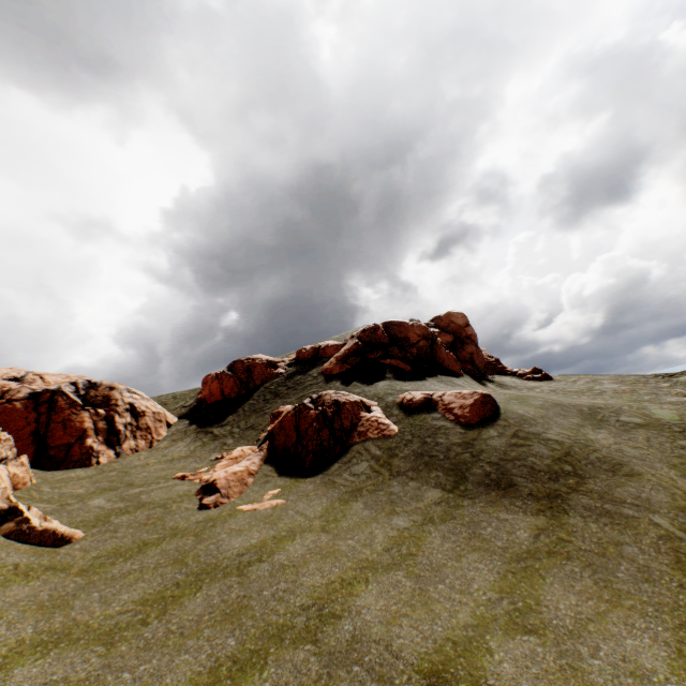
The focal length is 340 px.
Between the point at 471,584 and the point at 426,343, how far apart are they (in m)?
21.0

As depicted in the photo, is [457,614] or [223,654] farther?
[457,614]

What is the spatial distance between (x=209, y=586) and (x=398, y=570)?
495 centimetres

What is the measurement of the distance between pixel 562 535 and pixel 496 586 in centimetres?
306

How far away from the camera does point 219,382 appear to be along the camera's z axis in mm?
30344

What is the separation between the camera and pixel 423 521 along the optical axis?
447 inches

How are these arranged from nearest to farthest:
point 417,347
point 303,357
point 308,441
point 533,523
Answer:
point 533,523, point 308,441, point 417,347, point 303,357

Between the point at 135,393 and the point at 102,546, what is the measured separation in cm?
1591

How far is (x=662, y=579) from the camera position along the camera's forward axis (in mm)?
8008

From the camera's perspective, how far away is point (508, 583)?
8.35 m

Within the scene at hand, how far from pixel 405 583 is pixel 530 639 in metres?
2.80

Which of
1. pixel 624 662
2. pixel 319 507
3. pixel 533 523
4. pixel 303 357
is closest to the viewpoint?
pixel 624 662

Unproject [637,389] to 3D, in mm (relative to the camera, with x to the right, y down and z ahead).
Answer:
(24421, 3870, 28469)

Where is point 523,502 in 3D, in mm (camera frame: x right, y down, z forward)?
(6014, 5300, 11422)

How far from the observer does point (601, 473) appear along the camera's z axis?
12312 millimetres

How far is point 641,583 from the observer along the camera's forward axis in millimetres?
7988

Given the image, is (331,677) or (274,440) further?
(274,440)

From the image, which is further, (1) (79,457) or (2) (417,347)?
(2) (417,347)

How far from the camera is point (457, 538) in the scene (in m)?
10.3

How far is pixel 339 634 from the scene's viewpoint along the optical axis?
23.5 ft

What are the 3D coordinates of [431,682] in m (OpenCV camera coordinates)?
(1.52, 5.83, 5.89)

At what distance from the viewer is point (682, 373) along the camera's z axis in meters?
61.1

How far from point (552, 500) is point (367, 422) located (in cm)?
891
